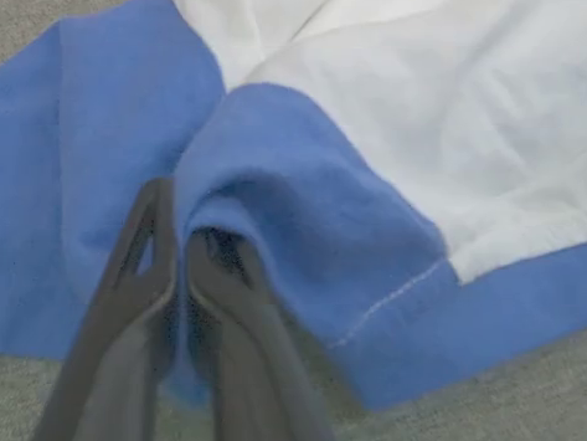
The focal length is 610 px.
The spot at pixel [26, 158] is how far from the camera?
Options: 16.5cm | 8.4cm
16.5cm
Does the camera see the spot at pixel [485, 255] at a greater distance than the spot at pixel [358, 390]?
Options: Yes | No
Yes
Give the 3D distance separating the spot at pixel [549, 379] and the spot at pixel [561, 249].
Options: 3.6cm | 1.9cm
3.6cm
